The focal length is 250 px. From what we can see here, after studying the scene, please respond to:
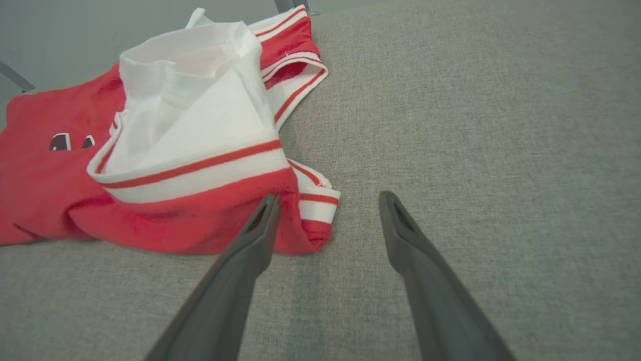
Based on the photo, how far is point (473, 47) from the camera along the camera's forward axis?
17.5 centimetres

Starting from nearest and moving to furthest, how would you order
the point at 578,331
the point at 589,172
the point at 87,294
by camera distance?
the point at 578,331
the point at 589,172
the point at 87,294

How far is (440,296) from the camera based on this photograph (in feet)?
0.206

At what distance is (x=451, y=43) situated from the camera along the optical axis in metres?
0.183

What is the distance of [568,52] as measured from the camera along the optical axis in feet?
0.496

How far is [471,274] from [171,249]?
0.142 m

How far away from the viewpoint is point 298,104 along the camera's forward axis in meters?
0.179

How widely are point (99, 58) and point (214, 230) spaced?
892mm

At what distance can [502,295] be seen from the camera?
0.321 ft

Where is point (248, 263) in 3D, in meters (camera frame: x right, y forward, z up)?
(-0.021, 0.072, -0.025)

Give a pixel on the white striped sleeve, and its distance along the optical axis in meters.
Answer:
(200, 130), 0.108 meters

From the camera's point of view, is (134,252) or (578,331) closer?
(578,331)

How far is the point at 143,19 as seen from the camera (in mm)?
574

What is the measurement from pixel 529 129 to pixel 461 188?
53 mm

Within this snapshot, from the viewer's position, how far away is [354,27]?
0.228 m

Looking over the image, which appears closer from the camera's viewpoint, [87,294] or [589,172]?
[589,172]

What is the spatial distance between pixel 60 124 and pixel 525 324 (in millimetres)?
387

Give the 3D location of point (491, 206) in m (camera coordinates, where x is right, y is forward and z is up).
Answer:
(0.080, 0.116, -0.013)
